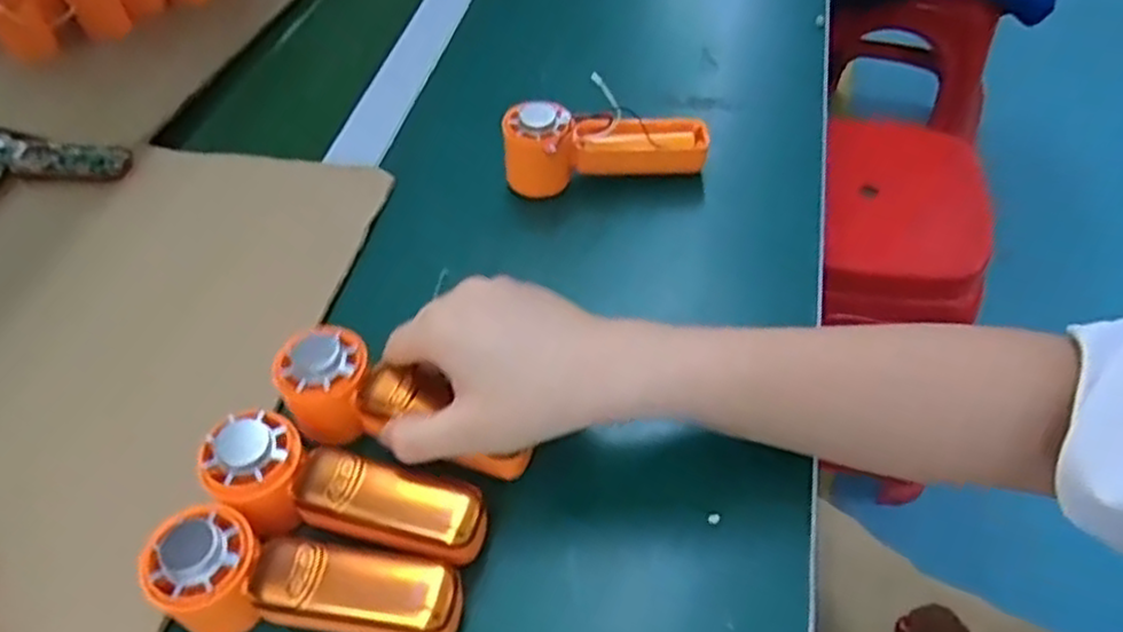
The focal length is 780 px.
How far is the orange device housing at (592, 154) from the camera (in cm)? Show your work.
Endpoints: (504, 153), (710, 133)
True size ~ 13.2 cm
Apparent size = sqrt((710 - 504)**2 + (153 - 133)**2) = 207 px
Distance from the camera = focal length * true size / apparent size = 780 * 13.2 / 207 = 49.7 cm
